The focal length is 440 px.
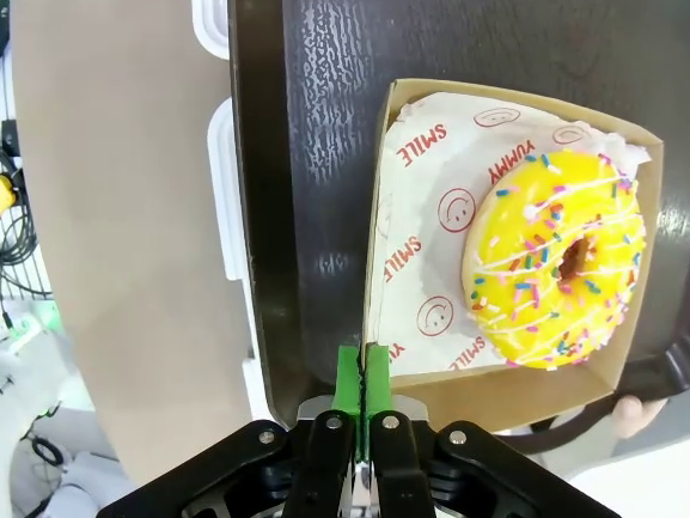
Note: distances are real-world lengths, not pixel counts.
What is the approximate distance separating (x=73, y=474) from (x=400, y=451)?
188.2cm

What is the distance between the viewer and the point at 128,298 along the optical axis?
43.8 cm

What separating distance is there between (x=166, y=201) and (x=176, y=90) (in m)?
0.108

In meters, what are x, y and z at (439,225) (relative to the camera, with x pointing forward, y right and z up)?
(0.164, 0.036, 0.013)

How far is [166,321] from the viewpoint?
0.444m

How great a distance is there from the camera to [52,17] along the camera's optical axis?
331mm

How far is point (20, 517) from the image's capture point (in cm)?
183.3

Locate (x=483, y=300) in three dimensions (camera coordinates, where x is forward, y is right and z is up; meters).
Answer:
(0.150, 0.049, -0.015)

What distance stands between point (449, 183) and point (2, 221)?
67.7 cm

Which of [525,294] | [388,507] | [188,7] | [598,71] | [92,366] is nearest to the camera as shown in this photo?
[388,507]

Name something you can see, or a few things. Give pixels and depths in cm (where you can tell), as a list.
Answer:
- paper box (415, 194): 15.9 cm
- yellow donut (553, 270)

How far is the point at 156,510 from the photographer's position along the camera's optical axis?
0.074 meters

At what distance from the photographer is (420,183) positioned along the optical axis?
0.158m

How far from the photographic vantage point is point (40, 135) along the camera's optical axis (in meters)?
0.377

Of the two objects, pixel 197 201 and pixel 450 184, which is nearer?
pixel 450 184

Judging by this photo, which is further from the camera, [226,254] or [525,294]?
[226,254]

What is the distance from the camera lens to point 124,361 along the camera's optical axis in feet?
1.538

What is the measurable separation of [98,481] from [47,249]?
142.9 cm
